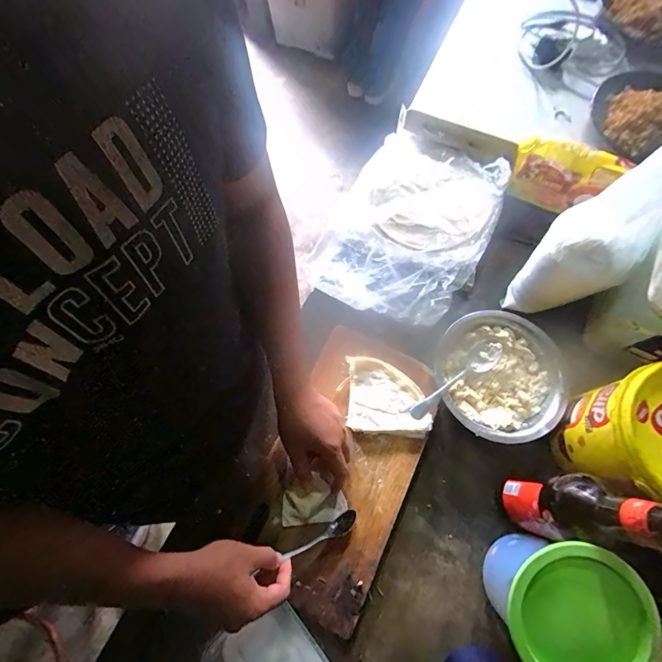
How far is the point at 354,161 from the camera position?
184.5cm

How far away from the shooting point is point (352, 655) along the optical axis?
0.437 metres

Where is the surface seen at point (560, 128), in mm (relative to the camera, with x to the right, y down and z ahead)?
(424, -373, 663)

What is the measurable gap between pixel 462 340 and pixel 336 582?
37.5 centimetres

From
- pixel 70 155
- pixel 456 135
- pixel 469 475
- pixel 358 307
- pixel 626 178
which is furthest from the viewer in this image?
pixel 456 135

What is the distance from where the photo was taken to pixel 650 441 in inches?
14.75

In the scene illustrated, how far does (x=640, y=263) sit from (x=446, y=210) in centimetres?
28.4

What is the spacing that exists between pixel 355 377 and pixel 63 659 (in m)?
1.347

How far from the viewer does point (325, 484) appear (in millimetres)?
483

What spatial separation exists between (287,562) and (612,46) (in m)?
1.022

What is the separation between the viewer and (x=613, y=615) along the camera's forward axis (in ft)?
1.062

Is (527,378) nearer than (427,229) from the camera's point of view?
Yes

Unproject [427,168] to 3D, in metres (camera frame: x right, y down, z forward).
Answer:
(0.174, -0.292, 0.647)

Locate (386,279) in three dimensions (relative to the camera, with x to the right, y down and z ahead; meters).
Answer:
(0.094, -0.087, 0.607)

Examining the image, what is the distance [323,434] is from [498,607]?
0.303 m

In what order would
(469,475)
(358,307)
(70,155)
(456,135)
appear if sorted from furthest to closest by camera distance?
(456,135) → (358,307) → (469,475) → (70,155)

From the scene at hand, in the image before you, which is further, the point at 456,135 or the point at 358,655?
the point at 456,135

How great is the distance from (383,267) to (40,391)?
1.642 ft

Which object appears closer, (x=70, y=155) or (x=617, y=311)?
(x=70, y=155)

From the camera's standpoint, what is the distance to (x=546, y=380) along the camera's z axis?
518 mm

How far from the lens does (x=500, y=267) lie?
0.622m

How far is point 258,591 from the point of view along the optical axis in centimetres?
36.5

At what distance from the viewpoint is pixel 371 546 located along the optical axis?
46.1cm
